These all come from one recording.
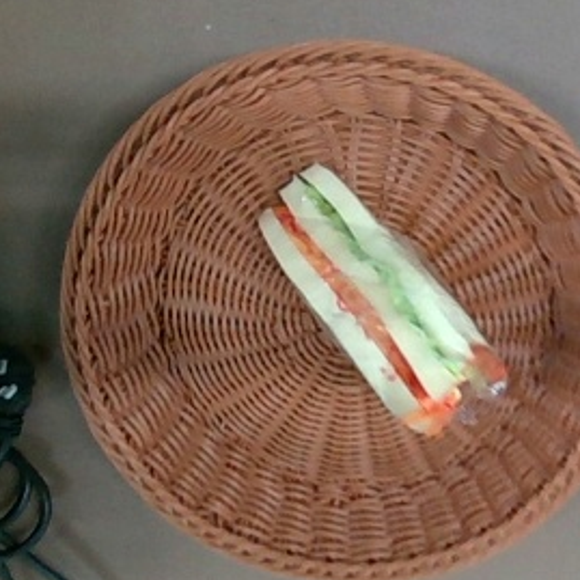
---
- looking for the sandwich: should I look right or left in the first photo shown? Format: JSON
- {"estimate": "right"}
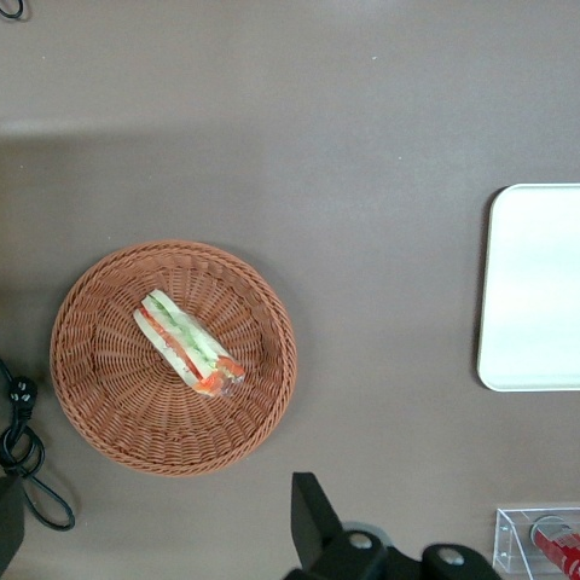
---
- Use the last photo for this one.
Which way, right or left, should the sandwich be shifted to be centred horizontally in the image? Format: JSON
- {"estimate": "right"}
